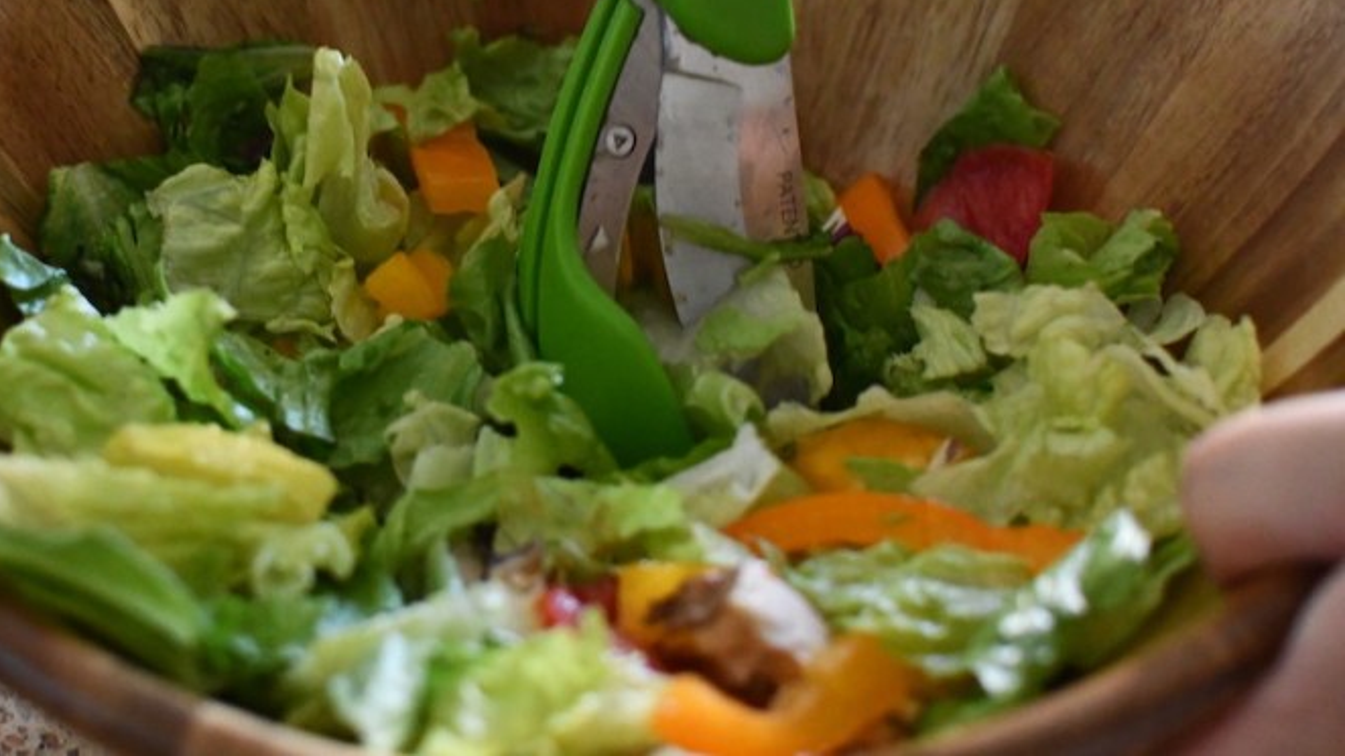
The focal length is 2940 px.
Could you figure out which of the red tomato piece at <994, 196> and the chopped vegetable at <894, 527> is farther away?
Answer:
red tomato piece
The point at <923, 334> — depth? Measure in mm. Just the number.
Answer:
616
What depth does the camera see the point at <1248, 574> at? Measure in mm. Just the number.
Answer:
492
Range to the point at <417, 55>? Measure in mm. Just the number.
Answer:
695
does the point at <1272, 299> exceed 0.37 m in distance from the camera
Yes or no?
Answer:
Yes
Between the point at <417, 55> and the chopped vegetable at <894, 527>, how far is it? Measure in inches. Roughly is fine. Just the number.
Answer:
7
